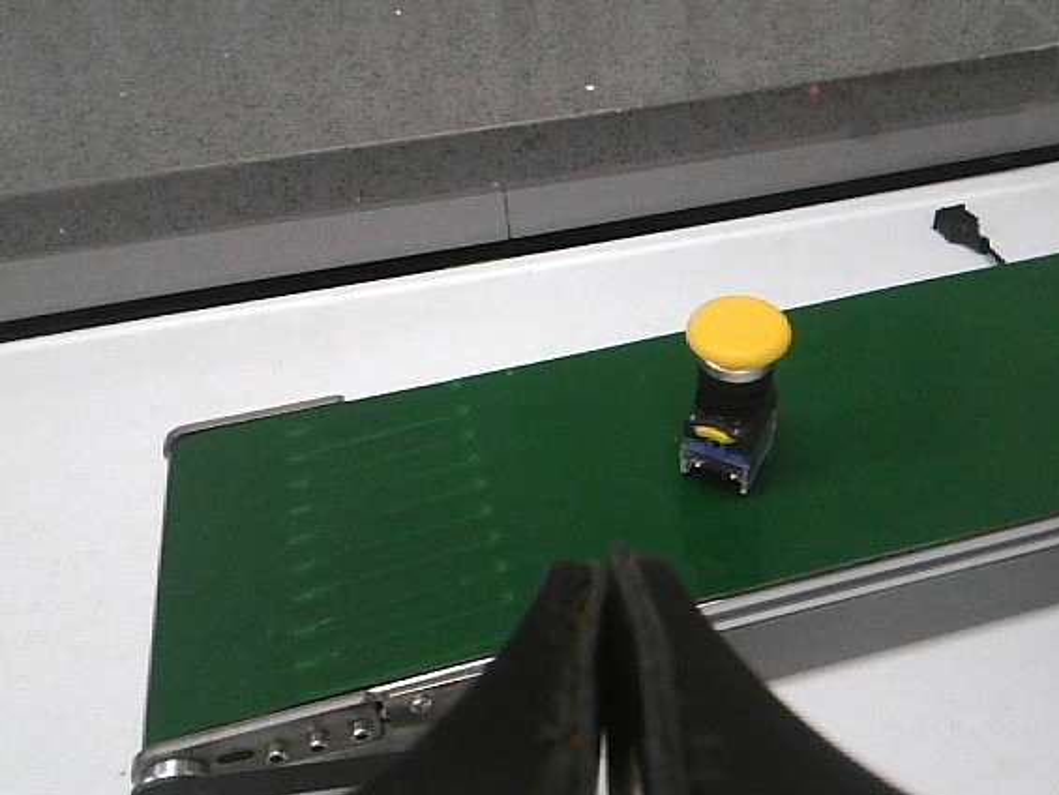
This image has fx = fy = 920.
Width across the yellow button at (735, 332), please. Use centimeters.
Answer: approx. 3.5 centimetres
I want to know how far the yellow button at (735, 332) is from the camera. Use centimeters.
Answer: approx. 31.7 centimetres
